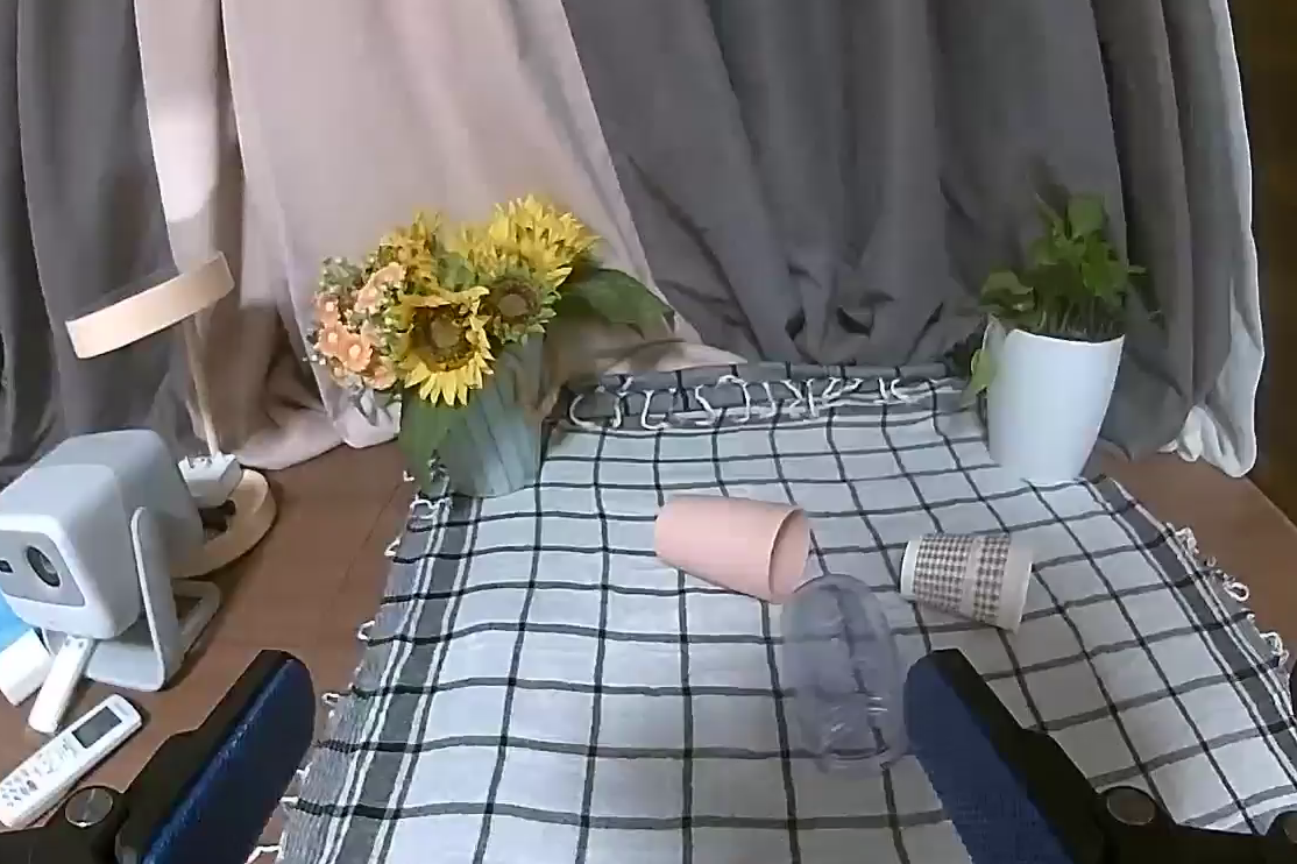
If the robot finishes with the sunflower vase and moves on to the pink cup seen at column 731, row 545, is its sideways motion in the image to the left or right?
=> right
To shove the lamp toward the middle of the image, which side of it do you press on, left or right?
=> left
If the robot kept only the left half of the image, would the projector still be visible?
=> yes
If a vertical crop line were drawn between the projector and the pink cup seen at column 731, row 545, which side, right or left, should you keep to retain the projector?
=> left
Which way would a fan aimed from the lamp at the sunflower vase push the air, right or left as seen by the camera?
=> right
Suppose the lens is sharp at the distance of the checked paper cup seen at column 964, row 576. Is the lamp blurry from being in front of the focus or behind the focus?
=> behind the focus
